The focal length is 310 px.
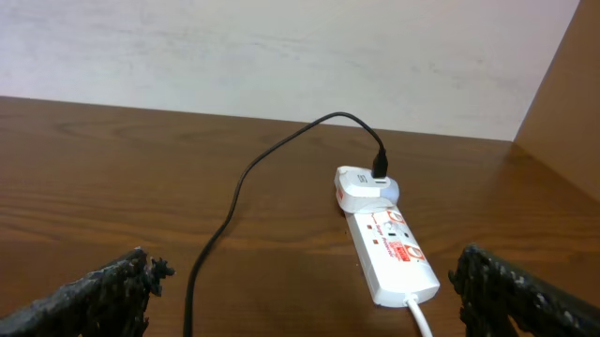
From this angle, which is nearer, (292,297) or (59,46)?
(292,297)

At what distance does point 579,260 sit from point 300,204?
34.2 cm

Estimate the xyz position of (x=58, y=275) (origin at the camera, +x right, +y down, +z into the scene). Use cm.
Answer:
(-21.2, 9.7, 26.8)

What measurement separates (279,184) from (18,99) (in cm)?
54.2

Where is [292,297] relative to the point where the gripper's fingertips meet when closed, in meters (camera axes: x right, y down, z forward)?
(-0.004, 0.084, 0.182)

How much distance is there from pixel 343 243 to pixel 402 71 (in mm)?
397

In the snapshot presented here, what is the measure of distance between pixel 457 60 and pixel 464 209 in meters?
0.317

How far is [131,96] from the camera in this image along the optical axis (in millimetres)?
580

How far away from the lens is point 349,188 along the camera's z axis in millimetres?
345

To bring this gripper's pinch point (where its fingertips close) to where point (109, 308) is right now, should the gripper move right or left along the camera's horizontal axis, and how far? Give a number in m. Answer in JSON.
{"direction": "left", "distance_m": 0.045}

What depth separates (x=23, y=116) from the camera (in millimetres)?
513

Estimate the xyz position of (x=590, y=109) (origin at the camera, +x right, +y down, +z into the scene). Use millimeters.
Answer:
(490, -96, 505)

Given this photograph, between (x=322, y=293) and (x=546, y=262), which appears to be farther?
(x=546, y=262)

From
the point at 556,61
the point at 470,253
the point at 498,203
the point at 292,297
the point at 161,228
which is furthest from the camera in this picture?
the point at 556,61

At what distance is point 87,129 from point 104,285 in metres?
0.526

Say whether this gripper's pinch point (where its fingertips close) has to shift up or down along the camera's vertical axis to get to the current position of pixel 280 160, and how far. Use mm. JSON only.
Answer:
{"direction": "up", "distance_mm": 45}

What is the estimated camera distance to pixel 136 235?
12.46 inches

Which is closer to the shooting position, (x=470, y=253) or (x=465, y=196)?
(x=470, y=253)

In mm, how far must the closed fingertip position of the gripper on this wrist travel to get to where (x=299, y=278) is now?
213

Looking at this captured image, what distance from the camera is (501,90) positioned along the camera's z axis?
0.619m

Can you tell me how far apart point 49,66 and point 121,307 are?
0.650 metres

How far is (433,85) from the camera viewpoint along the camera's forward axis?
1.990 feet

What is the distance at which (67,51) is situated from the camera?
530 mm

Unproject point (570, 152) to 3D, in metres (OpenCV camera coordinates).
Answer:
(0.486, -0.027, 0.535)

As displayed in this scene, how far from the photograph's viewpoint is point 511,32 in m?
0.559

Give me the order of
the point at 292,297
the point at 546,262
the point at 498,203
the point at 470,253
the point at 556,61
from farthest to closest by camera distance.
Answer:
the point at 556,61 → the point at 498,203 → the point at 546,262 → the point at 292,297 → the point at 470,253

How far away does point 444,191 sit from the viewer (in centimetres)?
45.7
